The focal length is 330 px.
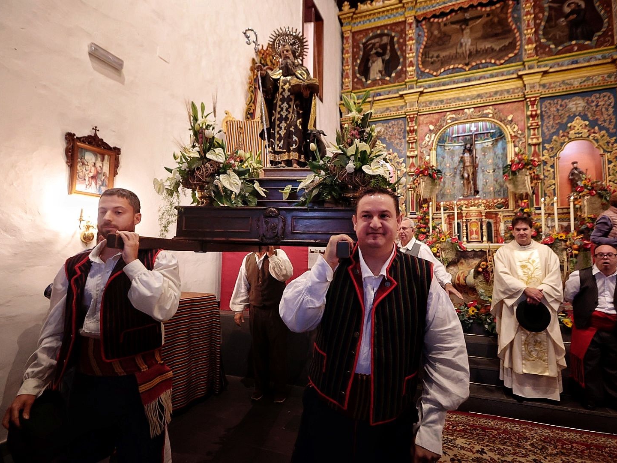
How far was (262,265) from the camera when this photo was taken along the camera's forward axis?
150 inches

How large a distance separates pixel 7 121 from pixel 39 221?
84 centimetres

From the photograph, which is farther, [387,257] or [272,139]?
[272,139]

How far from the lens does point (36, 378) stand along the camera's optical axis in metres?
1.79

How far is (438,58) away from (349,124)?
1076cm

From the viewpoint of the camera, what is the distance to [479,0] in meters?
10.2

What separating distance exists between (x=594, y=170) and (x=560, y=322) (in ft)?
21.8

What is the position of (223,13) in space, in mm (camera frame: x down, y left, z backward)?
(-3811, 1489, -5816)

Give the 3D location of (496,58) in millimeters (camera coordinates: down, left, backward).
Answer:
(-5381, -5868, -10097)

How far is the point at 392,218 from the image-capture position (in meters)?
1.54

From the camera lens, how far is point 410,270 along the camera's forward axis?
62.5 inches

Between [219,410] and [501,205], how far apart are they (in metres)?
9.00

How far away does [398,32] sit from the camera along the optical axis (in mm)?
11311

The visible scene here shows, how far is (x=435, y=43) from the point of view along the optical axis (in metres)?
10.8

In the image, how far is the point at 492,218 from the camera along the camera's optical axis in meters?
9.31

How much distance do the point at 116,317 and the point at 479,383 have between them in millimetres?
4163

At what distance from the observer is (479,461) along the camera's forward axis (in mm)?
2651

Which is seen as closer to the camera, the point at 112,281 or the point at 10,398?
the point at 112,281

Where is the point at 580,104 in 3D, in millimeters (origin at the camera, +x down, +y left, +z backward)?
(-3548, -7623, -9021)

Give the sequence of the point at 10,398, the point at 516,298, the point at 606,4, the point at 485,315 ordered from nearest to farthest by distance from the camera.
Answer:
the point at 10,398 < the point at 516,298 < the point at 485,315 < the point at 606,4

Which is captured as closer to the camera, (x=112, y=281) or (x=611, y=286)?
(x=112, y=281)

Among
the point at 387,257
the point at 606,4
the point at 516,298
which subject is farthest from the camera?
the point at 606,4

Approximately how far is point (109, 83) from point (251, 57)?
3731mm
